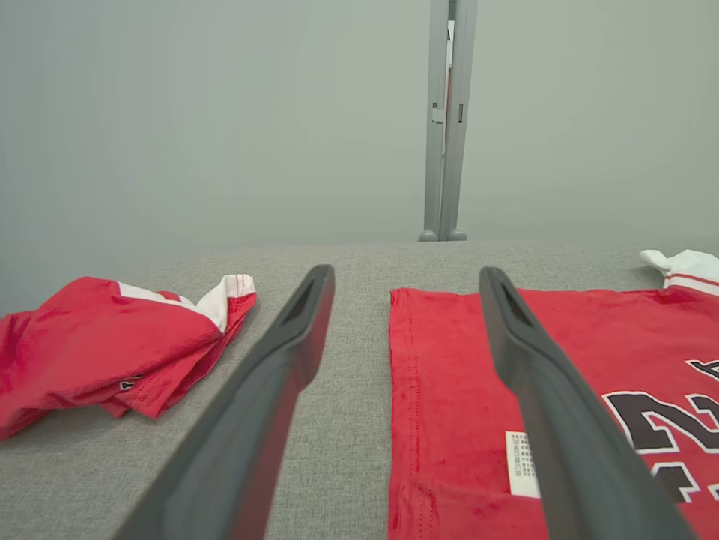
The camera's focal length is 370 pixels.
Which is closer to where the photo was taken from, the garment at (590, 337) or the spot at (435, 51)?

The garment at (590, 337).

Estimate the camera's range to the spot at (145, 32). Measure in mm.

607 millimeters.

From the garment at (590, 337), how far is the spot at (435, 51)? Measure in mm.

565 millimeters.

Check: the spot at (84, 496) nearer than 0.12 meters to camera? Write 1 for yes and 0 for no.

0

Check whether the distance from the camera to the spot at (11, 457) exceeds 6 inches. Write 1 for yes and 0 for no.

1

